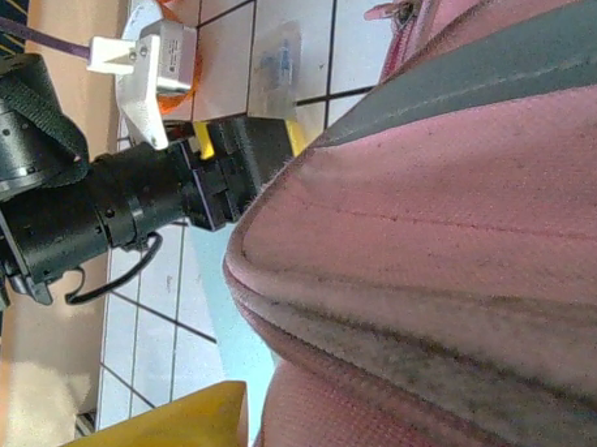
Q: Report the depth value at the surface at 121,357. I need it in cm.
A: About 62.0 cm from the camera.
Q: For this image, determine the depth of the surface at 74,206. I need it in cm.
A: Depth: 28.2 cm.
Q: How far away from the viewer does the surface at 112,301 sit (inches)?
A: I'd say 25.7 in.
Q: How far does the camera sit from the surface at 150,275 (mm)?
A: 566 mm from the camera.
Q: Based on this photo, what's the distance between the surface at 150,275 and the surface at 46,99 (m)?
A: Just about 0.341 m.
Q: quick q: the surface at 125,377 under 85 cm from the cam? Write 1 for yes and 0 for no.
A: 1
